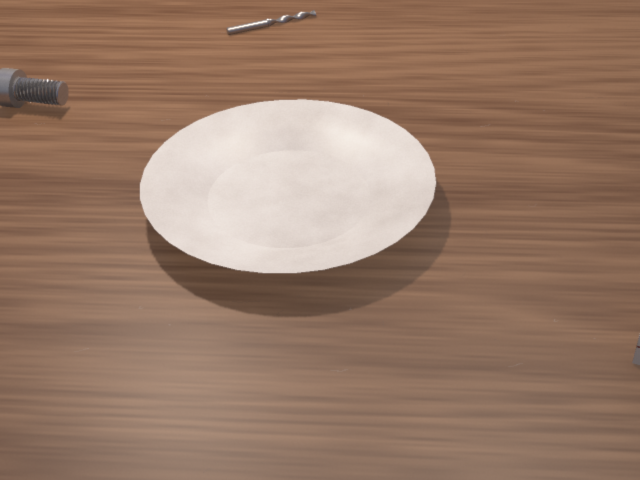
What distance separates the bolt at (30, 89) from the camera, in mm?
596 mm

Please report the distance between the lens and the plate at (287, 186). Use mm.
530 mm

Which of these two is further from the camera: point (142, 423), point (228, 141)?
Point (228, 141)

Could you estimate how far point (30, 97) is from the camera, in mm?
598 mm

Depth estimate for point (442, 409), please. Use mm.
408 mm

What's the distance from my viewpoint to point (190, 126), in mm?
555 mm

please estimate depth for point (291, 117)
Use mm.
569 mm

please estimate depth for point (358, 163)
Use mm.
543 mm

